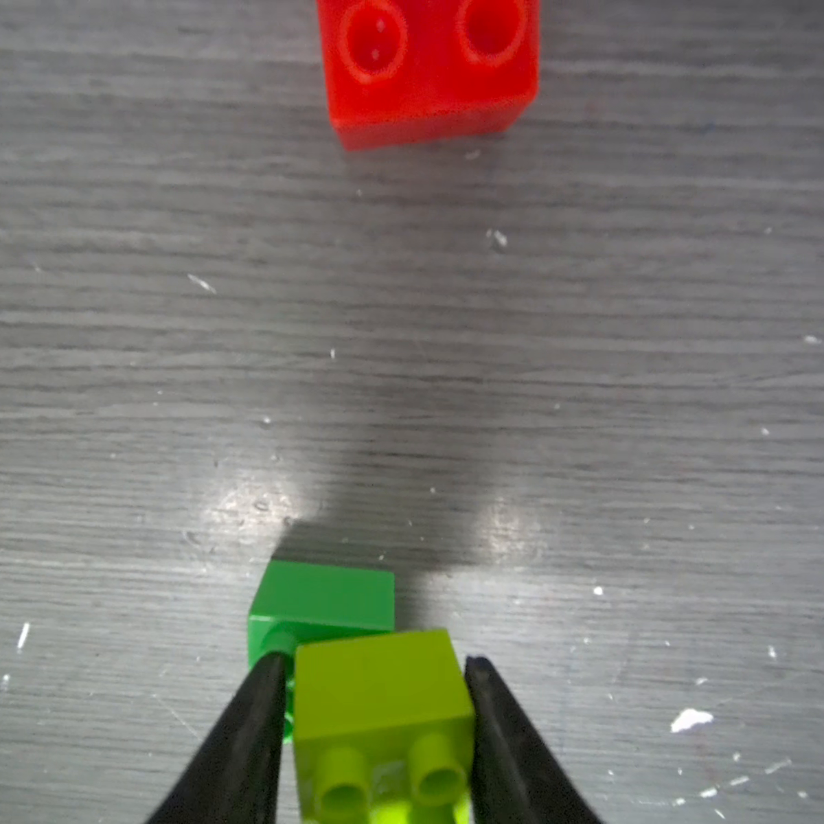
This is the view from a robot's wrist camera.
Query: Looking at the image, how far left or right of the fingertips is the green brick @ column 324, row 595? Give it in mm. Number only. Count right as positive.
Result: -15
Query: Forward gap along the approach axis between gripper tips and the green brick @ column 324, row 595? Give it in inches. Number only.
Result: 0.5
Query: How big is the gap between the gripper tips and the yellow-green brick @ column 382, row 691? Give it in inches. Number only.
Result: 0.6
